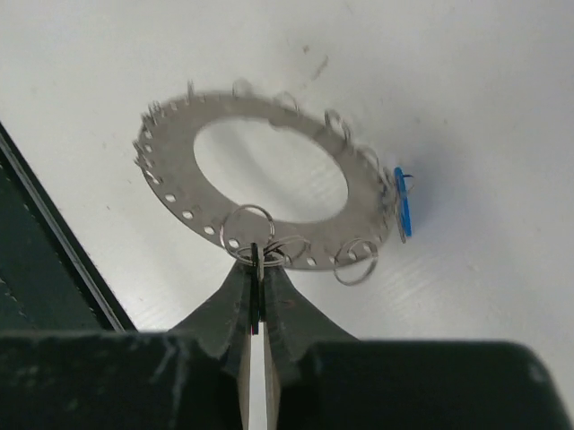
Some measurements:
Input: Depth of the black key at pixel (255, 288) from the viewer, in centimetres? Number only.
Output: 11.3
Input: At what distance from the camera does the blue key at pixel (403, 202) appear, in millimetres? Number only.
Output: 251
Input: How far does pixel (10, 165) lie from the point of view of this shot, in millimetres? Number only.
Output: 318
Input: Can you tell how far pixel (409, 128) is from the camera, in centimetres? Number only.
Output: 25.1
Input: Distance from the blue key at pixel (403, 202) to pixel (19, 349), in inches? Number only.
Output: 9.5
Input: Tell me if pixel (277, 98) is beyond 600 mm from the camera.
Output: No.
